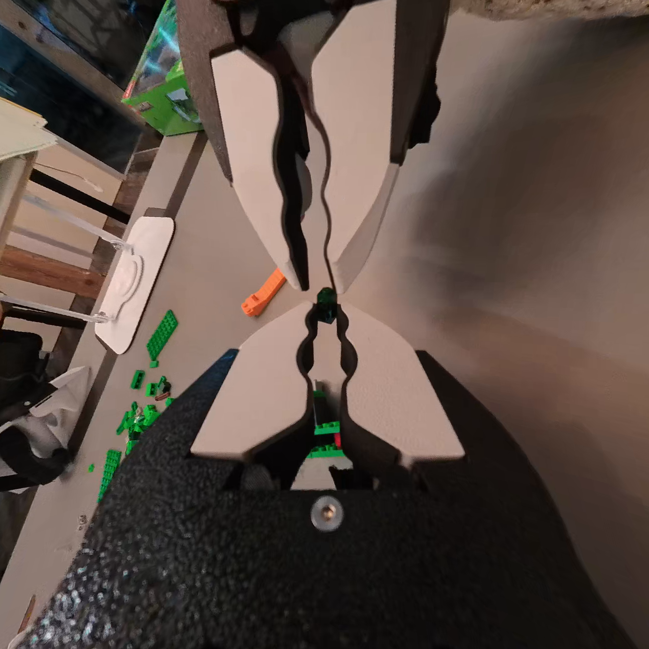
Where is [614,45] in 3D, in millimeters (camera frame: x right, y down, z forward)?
(168, -162, 158)

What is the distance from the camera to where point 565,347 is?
0.140 metres

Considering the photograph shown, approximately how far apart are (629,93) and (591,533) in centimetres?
22.6

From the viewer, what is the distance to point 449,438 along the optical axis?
0.219 feet

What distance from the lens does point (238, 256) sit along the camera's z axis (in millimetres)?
312

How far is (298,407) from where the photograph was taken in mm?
75

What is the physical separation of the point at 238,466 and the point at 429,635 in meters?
0.043

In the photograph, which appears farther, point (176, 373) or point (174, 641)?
point (176, 373)

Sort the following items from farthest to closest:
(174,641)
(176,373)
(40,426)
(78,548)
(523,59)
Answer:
(40,426) → (78,548) → (176,373) → (523,59) → (174,641)

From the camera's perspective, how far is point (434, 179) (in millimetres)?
201

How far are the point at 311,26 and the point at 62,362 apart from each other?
377.3 cm

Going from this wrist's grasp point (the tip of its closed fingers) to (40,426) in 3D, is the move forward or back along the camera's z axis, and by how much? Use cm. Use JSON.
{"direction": "forward", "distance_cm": 28.2}

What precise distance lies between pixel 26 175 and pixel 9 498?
162.24 inches

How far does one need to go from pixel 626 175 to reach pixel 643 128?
0.026 m

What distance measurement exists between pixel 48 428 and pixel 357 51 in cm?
62.6

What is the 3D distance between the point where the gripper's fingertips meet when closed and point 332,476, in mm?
121

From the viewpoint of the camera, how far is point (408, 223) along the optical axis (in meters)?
0.205

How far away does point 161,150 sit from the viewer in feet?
1.745

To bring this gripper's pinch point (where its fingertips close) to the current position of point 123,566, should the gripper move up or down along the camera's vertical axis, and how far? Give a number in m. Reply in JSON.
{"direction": "down", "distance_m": 0.048}

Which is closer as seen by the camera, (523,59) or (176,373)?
(523,59)

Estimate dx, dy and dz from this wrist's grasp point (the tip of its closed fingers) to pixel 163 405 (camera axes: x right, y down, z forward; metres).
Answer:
(-0.195, 0.106, 0.183)

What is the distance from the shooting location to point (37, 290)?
2.669m

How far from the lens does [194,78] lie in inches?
4.09

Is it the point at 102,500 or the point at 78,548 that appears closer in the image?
the point at 102,500

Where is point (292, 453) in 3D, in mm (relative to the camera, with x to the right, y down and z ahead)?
(-8, 34, 72)

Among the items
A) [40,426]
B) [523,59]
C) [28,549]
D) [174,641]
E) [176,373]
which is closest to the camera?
[174,641]

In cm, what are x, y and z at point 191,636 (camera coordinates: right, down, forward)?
(-1.8, 4.2, 3.7)
